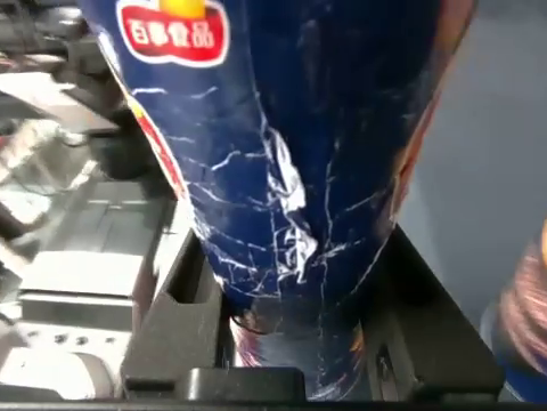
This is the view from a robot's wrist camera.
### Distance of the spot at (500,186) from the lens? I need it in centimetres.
about 28.2 centimetres

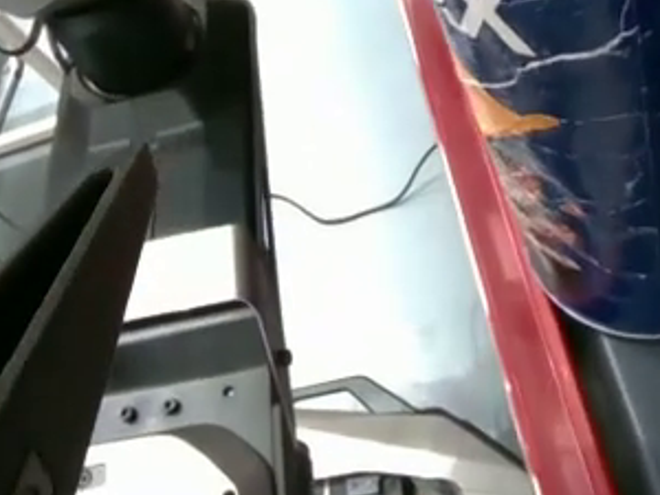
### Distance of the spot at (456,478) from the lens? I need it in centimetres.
about 91.2 centimetres

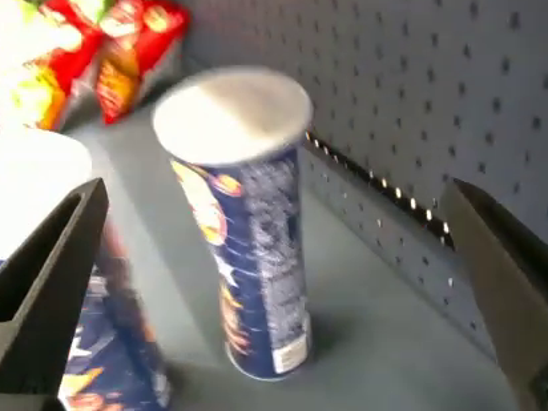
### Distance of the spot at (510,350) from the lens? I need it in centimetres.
about 9.6 centimetres

